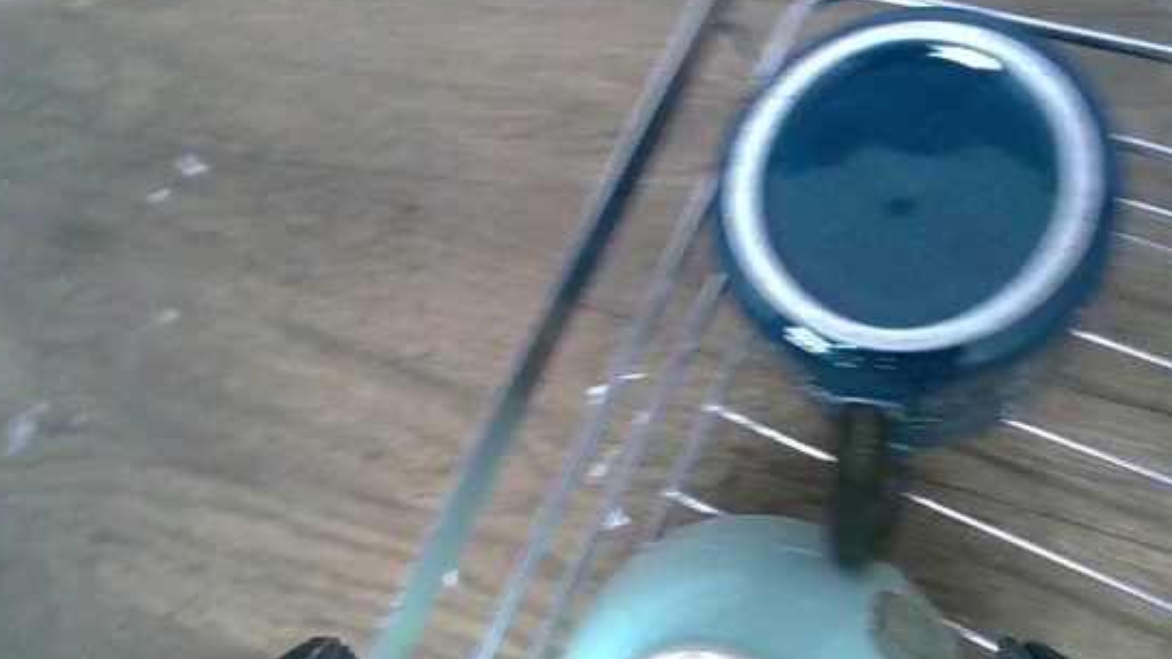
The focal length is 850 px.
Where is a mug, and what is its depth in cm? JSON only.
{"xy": [917, 176], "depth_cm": 16.9}
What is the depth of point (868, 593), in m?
0.209
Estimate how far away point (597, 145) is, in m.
0.324
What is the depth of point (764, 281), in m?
0.172
